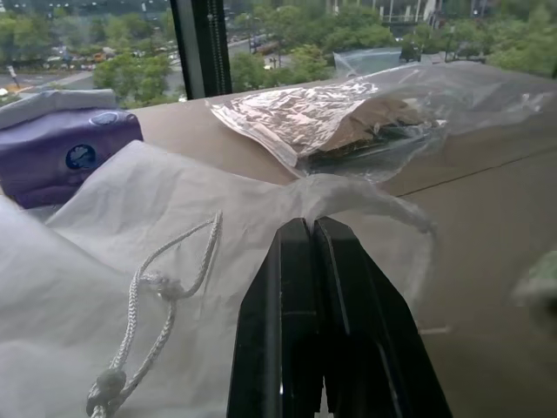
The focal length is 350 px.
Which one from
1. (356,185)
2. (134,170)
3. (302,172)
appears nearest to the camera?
(356,185)

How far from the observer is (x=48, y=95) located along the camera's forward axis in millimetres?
311

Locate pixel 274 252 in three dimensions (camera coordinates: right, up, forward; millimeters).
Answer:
(-1, -9, 74)

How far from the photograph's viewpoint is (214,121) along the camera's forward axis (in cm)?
47.7

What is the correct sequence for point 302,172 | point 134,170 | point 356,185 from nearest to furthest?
point 356,185
point 134,170
point 302,172

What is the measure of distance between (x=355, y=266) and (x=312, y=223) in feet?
0.088

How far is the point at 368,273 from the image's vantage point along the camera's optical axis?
0.068 m

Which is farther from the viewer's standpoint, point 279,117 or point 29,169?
point 279,117

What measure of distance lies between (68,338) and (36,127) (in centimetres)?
24.8

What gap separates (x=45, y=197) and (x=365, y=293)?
335mm

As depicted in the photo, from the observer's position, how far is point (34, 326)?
13.6cm

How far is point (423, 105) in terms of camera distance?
0.412m

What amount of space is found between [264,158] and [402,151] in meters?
0.147

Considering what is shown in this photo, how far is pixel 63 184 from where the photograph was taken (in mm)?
311

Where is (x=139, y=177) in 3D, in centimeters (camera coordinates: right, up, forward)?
(-9.5, 2.3, 23.5)

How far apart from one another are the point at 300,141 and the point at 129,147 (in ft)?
0.551

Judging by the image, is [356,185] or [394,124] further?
[394,124]

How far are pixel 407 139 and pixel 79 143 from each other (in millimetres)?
324

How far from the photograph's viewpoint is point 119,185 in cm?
23.5

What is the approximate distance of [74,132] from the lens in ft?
0.989

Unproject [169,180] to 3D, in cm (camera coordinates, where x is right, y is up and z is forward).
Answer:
(-7.2, 2.0, 22.7)

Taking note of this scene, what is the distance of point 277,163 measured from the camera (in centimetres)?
36.8
